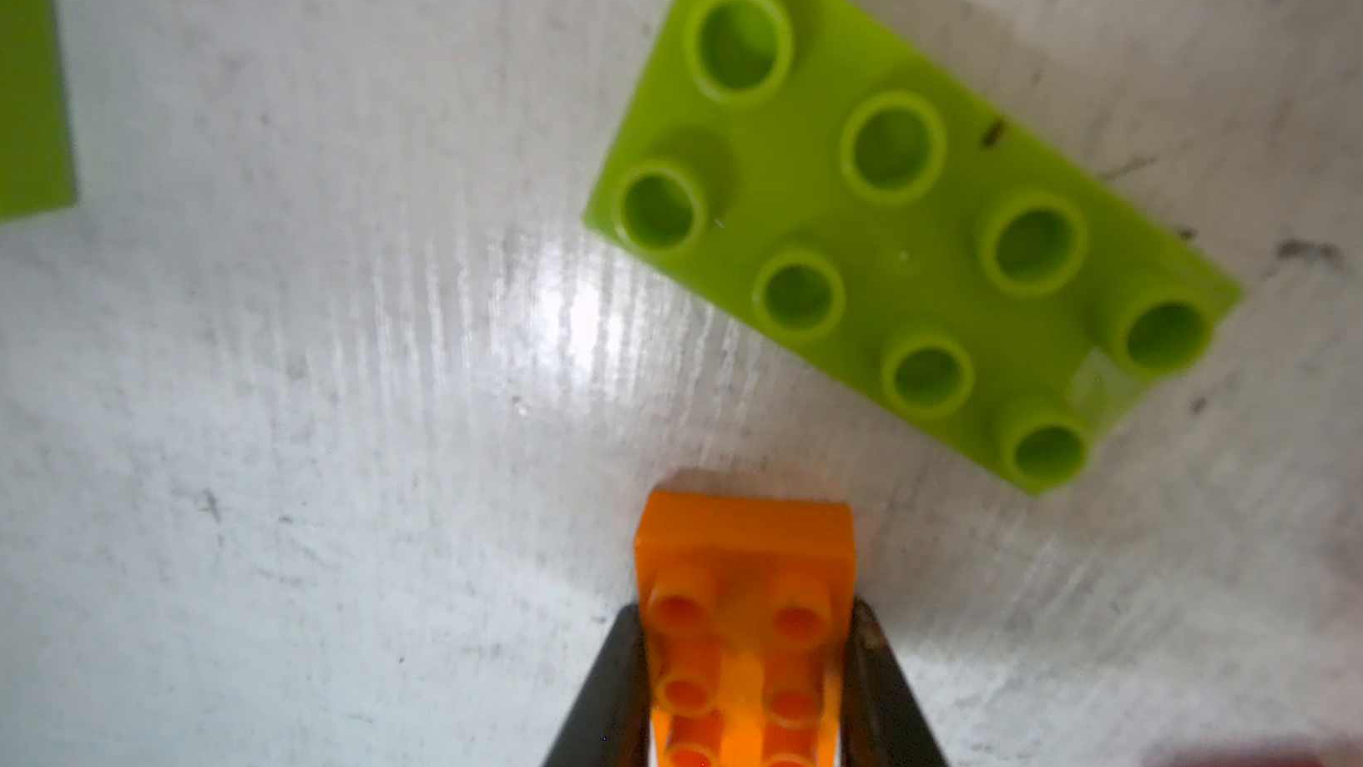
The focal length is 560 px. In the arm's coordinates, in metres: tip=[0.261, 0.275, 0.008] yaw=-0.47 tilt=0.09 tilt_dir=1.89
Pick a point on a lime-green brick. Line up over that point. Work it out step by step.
Lime-green brick: pixel (813, 179)
Where the gripper would land: (748, 644)
Error right in the picture ≈ 0.007 m
Error up in the picture ≈ 0.074 m
Picture right, in the arm's axes = (cos(yaw), sin(yaw)) = (cos(-0.47), sin(-0.47)) = (0.892, -0.453)
Picture up, in the arm's axes = (-sin(yaw), cos(yaw)) = (0.453, 0.892)
Move = error right × picture right + error up × picture up = 0.007 × (0.892, -0.453) + 0.074 × (0.453, 0.892) = (0.040, 0.063) m
Goal = tip + move = (0.261, 0.275) + (0.040, 0.063) = (0.301, 0.338) m
Distance to move = √(0.040² + 0.063²) = 0.075 m
Lined up before moving (within 0.02 m)? 0.075 ≥ 0.02, so no
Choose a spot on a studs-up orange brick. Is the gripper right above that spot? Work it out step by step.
Studs-up orange brick: pixel (746, 566)
Where the gripper would land: (748, 644)
Error right in the picture ≈ 0.001 m
Error up in the picture ≈ 0.023 m
Picture right, in the arm's axes = (cos(yaw), sin(yaw)) = (cos(-0.47), sin(-0.47)) = (0.892, -0.453)
Picture up, in the arm's axes = (-sin(yaw), cos(yaw)) = (0.453, 0.892)
Move = error right × picture right + error up × picture up = 0.001 × (0.892, -0.453) + 0.023 × (0.453, 0.892) = (0.011, 0.020) m
Goal = tip + move = (0.261, 0.275) + (0.011, 0.020) = (0.272, 0.295) m
Distance to move = √(0.011² + 0.020²) = 0.023 m
Lined up (within 0.02 m)? 0.023 ≥ 0.02, so no
